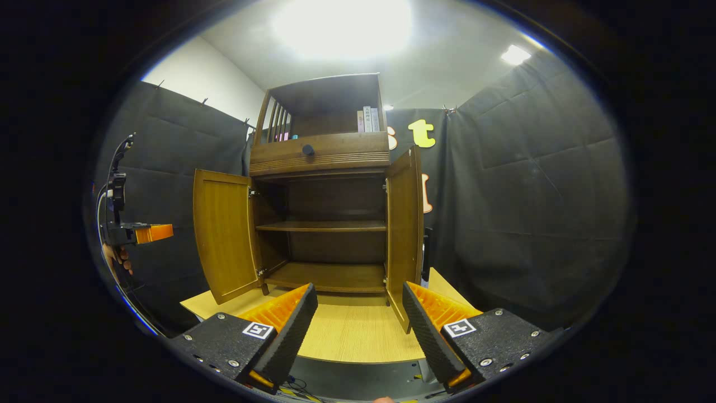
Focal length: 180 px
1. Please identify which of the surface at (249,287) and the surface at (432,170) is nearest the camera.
the surface at (249,287)
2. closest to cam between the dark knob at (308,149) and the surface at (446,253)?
the dark knob at (308,149)
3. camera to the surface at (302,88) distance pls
roughly 0.732 meters
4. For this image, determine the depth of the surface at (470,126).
roughly 0.923 meters
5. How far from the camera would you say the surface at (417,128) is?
roughly 1.249 meters
